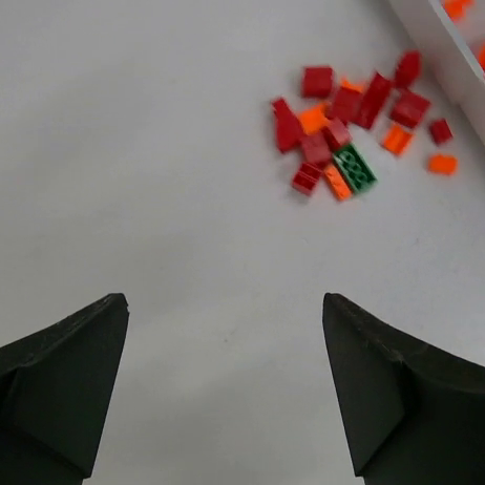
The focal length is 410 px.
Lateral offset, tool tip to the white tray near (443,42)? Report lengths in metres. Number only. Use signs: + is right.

+0.131

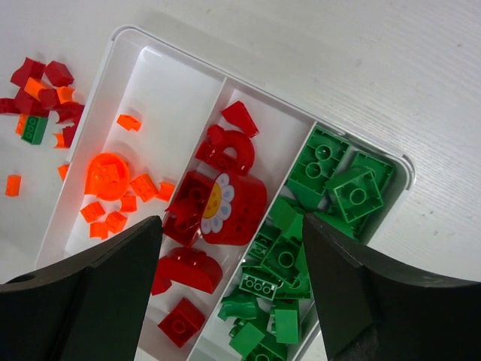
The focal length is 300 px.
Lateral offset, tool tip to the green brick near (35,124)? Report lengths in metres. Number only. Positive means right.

-0.212

